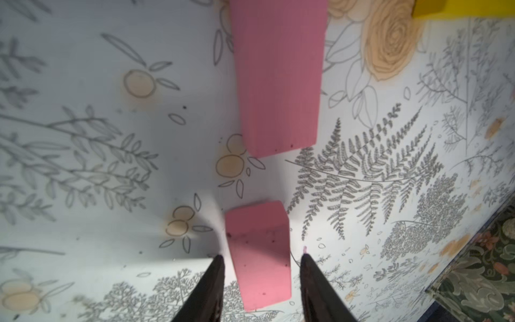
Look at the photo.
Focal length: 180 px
For the pink block, is its width over 70 mm? no
Of the flowered mat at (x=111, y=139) and the pink block, which is a longer way from the camera? the pink block
